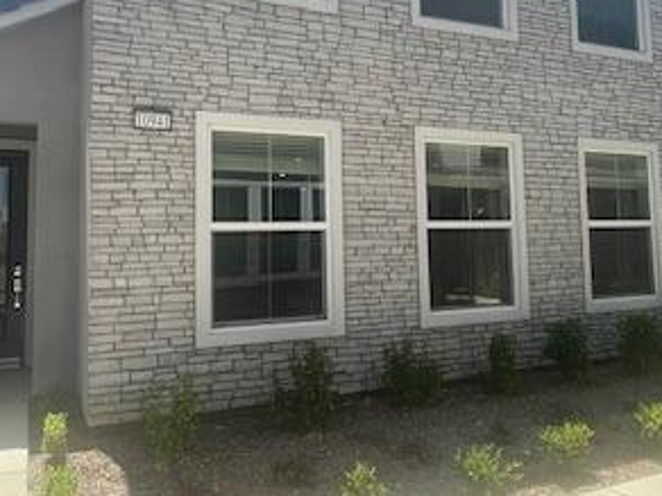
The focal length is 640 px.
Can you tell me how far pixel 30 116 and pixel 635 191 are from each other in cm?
763

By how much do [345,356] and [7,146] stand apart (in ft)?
15.5

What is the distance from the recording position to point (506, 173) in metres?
7.77

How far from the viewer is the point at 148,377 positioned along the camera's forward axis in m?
5.73

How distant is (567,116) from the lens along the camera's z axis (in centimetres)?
812

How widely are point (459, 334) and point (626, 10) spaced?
5214 mm

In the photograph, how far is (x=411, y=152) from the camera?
6.99 m

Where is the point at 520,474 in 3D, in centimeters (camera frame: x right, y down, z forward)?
(134, 161, 487)

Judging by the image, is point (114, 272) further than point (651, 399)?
No

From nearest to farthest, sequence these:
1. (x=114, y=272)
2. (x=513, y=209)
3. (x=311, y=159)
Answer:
(x=114, y=272) < (x=311, y=159) < (x=513, y=209)

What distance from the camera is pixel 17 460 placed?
195 inches

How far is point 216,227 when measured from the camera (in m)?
6.02

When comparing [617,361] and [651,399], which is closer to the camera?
[651,399]

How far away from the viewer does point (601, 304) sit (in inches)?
327

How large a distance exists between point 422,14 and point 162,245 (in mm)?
3982

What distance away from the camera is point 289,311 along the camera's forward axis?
6457 millimetres

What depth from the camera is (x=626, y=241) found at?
28.5ft

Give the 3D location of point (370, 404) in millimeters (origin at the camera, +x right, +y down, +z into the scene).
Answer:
(359, 1501, 6442)

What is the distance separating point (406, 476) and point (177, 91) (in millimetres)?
3816

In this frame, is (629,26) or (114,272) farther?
(629,26)

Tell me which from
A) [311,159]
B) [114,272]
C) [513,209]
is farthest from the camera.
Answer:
[513,209]

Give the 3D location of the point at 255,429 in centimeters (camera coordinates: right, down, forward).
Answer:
(-69, 156, 570)

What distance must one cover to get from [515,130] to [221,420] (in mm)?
4736
